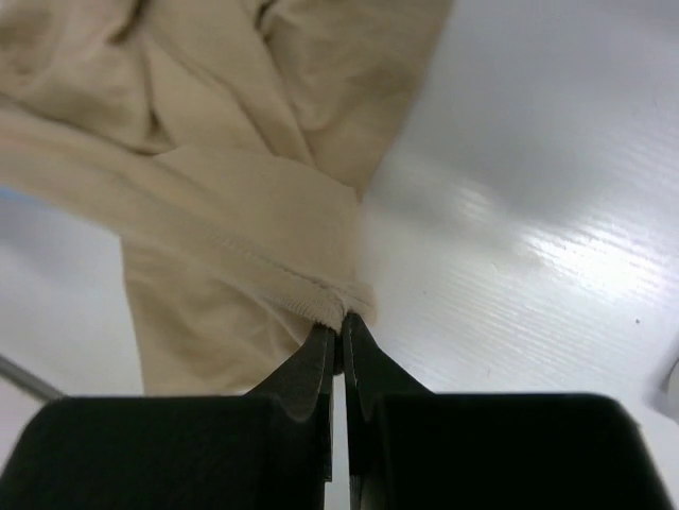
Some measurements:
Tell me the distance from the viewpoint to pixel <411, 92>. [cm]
23.7
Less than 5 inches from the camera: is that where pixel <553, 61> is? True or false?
false
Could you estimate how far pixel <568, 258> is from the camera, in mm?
234
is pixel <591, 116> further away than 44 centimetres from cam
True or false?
false
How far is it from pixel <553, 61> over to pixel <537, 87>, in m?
0.015
